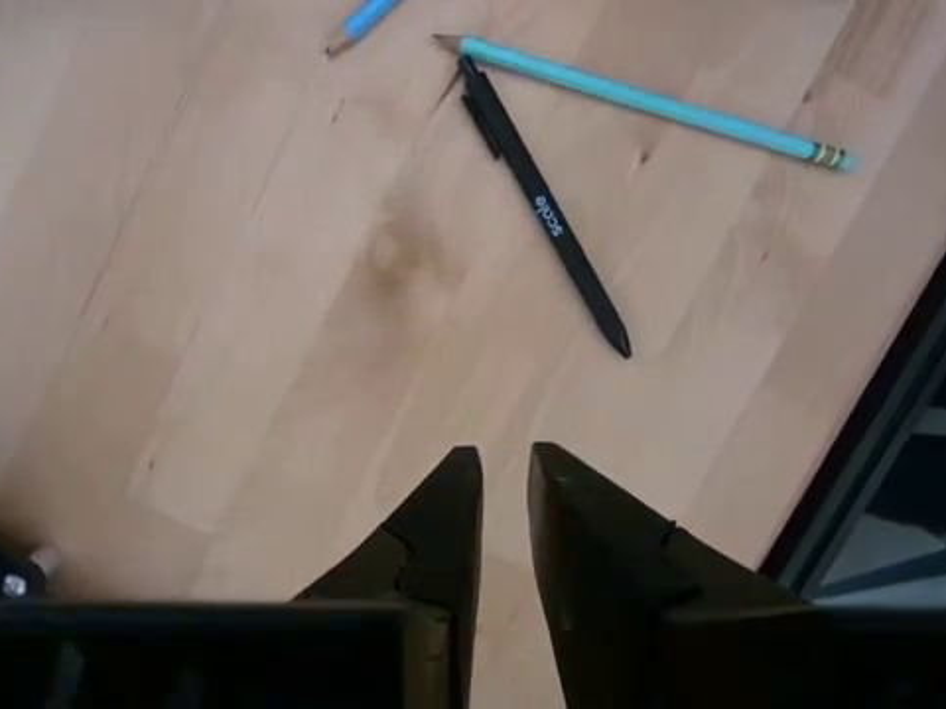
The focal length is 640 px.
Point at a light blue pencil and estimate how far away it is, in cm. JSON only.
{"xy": [505, 58], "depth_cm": 26.6}
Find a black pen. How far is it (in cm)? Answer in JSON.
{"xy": [491, 119], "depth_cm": 26.8}
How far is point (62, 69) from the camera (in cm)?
26.4
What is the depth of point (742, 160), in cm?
27.9
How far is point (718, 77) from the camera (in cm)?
27.5
